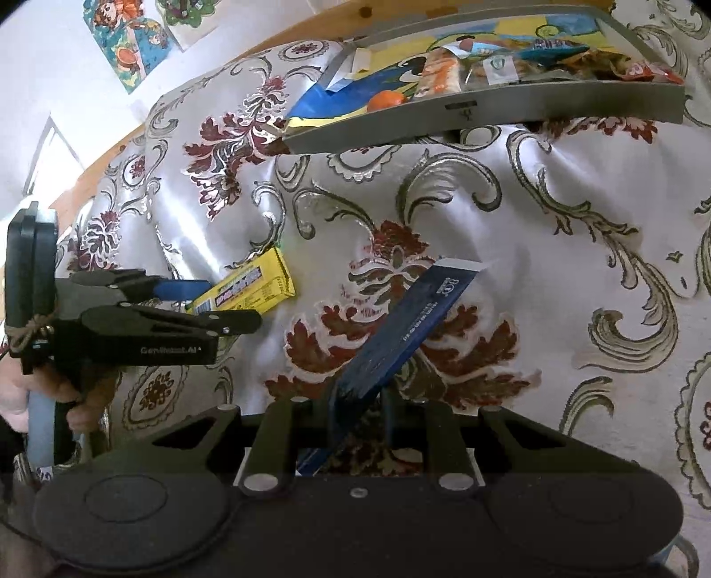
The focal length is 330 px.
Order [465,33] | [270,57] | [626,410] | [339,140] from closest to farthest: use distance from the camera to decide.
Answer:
1. [626,410]
2. [339,140]
3. [465,33]
4. [270,57]

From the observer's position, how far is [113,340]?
0.447ft

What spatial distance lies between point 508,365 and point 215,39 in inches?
28.56

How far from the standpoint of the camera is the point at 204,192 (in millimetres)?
308

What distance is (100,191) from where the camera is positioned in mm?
336

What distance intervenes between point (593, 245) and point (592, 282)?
0.027m

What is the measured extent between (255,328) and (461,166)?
6.80 inches

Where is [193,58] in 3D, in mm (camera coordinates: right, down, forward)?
(-350, -523, 488)

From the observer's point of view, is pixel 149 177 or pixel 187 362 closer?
pixel 187 362

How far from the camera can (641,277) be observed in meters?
0.144

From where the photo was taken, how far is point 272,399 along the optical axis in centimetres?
20.6

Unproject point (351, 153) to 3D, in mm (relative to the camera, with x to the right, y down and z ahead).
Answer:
(-5, -103, 206)

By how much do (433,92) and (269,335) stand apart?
21.8 centimetres

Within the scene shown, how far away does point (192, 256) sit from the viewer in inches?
11.23

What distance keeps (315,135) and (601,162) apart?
223 millimetres

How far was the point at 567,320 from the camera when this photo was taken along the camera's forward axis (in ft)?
0.512

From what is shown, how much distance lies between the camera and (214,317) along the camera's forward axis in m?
0.201

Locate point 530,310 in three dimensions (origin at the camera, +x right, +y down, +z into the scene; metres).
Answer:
(0.098, 0.002, 0.173)

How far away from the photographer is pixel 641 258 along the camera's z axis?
149 mm

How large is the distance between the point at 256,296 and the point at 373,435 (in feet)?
0.469

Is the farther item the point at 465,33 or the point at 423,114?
the point at 465,33

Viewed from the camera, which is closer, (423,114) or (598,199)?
(598,199)

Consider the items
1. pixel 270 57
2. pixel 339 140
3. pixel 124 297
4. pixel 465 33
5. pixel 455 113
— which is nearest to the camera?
pixel 124 297
